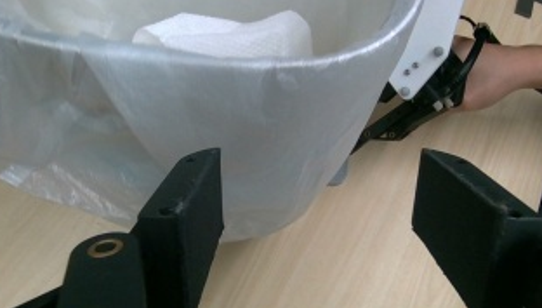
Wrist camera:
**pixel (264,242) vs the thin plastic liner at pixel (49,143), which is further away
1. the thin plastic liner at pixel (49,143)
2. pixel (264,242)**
2.

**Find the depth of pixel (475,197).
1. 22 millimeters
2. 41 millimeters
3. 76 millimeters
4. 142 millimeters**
3.

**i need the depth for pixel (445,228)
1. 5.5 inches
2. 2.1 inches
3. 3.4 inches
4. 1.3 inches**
3.

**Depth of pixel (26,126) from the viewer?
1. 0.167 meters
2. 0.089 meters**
1.

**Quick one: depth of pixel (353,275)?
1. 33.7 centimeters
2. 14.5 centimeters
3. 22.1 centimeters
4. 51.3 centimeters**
1.

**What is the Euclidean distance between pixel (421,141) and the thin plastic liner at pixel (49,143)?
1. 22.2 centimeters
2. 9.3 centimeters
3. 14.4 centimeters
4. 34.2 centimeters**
4.

